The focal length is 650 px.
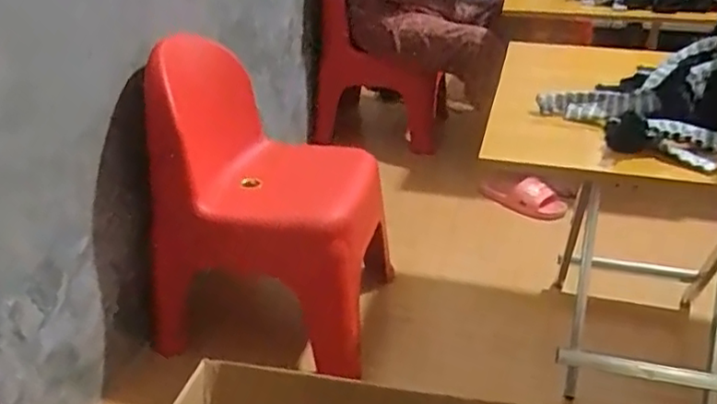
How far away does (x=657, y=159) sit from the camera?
2.645ft

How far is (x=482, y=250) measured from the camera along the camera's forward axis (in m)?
1.73

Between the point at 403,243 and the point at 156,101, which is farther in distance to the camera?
the point at 403,243

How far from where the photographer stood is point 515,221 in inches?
64.50

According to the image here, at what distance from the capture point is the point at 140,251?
3.650 feet

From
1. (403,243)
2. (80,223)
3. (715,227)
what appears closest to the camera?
(80,223)

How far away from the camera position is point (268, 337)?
1.13 metres

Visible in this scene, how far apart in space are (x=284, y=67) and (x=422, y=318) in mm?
726

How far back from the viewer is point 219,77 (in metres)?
1.15

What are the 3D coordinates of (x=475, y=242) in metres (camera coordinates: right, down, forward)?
(0.313, 0.108, 1.743)

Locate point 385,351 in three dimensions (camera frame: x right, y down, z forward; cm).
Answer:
(5.3, 29.2, 126.5)

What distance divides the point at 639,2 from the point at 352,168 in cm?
73.3

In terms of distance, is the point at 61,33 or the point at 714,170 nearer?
the point at 714,170

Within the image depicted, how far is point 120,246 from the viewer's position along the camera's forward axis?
1.08m

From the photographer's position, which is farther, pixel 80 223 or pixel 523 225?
pixel 523 225

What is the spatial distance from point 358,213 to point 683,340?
0.67m

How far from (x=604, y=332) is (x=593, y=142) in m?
0.54

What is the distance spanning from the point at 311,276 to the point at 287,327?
11.2cm

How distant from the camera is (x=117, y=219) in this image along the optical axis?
3.517 ft

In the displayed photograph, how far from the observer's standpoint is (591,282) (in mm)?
1338

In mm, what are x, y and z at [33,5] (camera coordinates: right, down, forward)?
(-430, -261, 860)

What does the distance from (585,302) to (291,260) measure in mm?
628

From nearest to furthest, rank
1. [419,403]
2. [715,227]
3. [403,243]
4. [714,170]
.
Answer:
[714,170]
[419,403]
[715,227]
[403,243]
